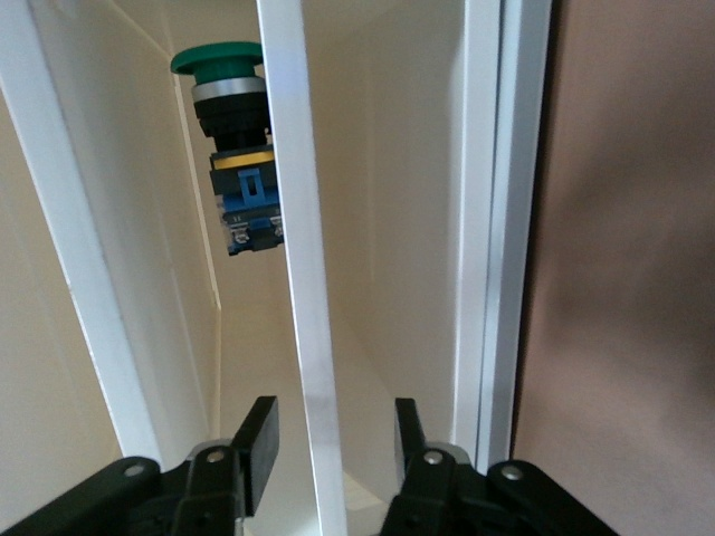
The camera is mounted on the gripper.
**Does the point at (484, 147) lie farther from the camera than the point at (65, 495)?**
yes

**Does the point at (699, 96) lie farther from the camera than the green-capped button seen at (229, 145)?**
no

**Does the point at (513, 17) lie farther from the camera than the point at (690, 239)?**
yes

**Does the point at (310, 370) lie farther from the camera than the point at (104, 496)?**
yes

**Work out how far the green-capped button seen at (229, 145) is from the point at (513, 17). In inches, please. A rough figure will do. Tell me briefly.**
Around 4 inches, point to point.

